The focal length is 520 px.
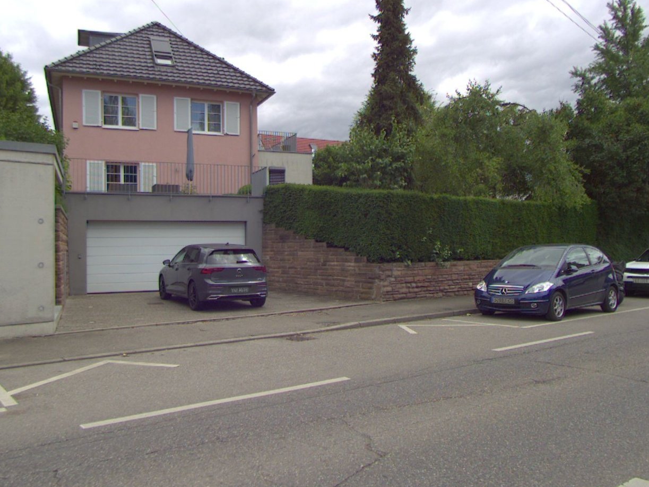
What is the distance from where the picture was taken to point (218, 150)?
75.3ft

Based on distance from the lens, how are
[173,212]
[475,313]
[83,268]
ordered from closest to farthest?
1. [475,313]
2. [83,268]
3. [173,212]

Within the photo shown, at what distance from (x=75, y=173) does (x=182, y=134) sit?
477 cm

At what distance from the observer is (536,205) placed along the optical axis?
18.4 metres

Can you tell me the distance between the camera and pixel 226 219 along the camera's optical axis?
16881 millimetres

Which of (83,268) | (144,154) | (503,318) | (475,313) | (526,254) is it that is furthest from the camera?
(144,154)

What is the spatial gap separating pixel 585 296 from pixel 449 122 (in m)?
8.85

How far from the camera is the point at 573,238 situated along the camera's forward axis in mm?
20312

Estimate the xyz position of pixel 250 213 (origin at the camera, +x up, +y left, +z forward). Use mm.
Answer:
(940, 2450, 16977)

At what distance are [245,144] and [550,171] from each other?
12319 mm

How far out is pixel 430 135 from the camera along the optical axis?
62.9 feet

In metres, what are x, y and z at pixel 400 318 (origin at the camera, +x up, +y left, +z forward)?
(-1.48, -1.54, 10.99)

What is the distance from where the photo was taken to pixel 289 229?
1601 cm

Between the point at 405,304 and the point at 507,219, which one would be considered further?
the point at 507,219

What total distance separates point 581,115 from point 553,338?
15909mm

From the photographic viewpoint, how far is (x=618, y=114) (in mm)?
21493

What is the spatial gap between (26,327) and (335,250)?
8.34 meters

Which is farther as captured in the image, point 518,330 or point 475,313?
point 475,313

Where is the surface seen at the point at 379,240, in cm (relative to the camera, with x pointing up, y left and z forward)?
(8, -137, 1357)

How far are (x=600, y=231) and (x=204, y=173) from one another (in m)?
16.2

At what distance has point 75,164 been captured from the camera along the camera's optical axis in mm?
20266

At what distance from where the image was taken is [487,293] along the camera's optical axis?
474 inches

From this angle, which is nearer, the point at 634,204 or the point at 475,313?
the point at 475,313
